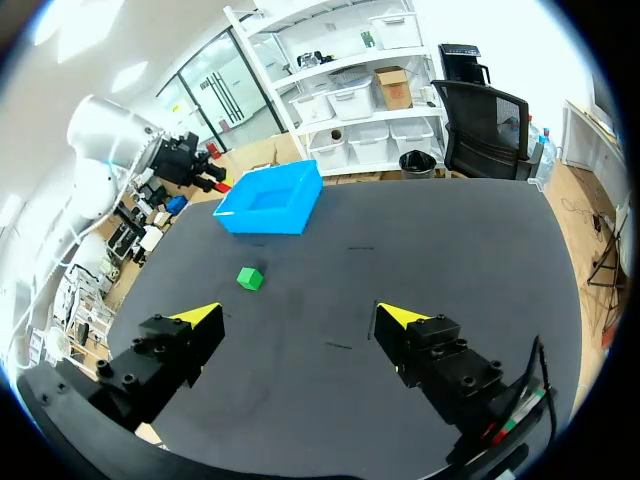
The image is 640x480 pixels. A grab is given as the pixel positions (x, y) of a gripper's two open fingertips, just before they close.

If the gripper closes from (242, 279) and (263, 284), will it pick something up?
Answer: Yes

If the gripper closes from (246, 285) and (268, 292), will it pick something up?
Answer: No

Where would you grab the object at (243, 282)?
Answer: [[245, 295], [257, 268]]

